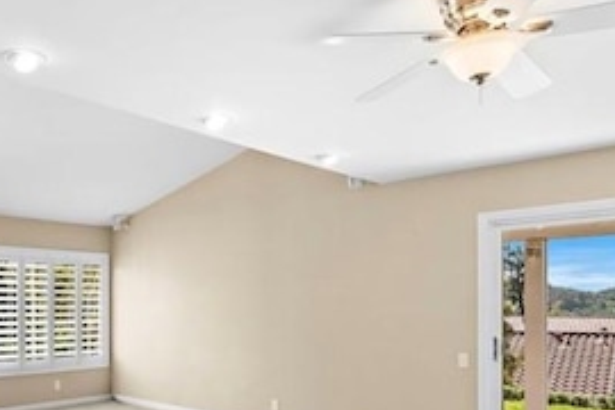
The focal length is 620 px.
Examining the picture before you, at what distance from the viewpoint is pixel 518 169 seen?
5.64m

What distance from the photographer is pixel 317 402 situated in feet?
20.6

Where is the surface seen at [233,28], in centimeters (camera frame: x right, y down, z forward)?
(-36, -77, 292)

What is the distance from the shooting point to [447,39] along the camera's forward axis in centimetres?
284

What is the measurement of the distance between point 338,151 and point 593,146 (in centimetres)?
181

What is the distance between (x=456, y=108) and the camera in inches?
167

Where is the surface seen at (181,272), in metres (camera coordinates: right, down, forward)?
(-1.62, 0.86, 7.70)

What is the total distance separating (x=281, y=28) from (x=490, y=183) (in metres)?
3.24

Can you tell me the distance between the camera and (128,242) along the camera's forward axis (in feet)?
27.4

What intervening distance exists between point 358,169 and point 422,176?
0.66 m

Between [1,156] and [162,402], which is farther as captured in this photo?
[162,402]

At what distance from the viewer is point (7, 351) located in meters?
7.02

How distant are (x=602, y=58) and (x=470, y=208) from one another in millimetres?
2235

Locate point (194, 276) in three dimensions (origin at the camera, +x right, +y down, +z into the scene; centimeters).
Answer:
(-142, 89, 755)

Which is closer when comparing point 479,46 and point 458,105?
point 479,46

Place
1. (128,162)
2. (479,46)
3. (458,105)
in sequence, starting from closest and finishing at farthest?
(479,46)
(458,105)
(128,162)

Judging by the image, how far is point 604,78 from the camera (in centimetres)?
395

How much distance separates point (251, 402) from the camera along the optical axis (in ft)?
22.2

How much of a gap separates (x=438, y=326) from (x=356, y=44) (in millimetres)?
3284

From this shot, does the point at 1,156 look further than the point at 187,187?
No

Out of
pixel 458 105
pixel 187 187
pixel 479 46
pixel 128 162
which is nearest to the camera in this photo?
pixel 479 46

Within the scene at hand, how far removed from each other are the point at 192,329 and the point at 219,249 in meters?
1.07

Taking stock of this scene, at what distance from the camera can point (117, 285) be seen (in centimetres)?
840
